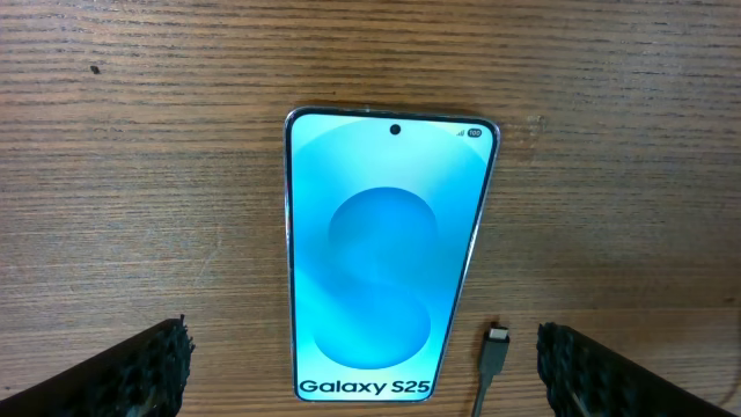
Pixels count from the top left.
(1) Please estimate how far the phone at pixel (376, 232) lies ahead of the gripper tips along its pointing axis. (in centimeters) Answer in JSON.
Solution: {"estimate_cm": 5}
